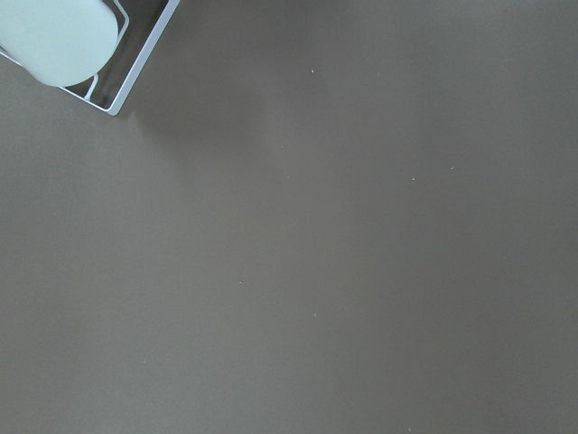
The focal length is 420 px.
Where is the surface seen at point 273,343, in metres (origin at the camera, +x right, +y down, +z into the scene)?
(-0.015, 0.112, 0.380)

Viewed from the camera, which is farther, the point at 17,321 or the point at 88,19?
the point at 17,321

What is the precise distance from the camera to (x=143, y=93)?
0.393 metres

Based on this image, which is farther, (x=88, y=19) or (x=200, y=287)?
(x=200, y=287)

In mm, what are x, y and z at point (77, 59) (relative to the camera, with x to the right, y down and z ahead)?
(-148, -112, 292)

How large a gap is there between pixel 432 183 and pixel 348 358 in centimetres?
17.4

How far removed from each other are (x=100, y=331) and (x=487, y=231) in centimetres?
36.2

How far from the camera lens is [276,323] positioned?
380mm

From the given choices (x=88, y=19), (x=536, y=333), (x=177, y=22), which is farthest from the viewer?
(x=177, y=22)

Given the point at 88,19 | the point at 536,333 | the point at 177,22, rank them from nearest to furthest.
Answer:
the point at 88,19 < the point at 536,333 < the point at 177,22

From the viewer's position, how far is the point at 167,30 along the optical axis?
39.4cm

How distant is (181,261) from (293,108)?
0.175 metres

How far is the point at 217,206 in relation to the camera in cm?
38.6

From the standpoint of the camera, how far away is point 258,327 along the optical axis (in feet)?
1.249

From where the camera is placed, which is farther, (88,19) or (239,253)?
(239,253)

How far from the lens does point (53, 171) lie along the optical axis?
1.291 ft

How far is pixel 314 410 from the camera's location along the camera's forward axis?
37.6cm

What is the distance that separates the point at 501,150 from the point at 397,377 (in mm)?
222

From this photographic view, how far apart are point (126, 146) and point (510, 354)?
395 mm

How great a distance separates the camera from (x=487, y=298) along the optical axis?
1.221 feet

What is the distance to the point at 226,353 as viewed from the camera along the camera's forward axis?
38.1 centimetres

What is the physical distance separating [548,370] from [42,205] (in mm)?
482

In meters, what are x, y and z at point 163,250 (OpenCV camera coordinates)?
(-0.115, 0.029, 0.387)
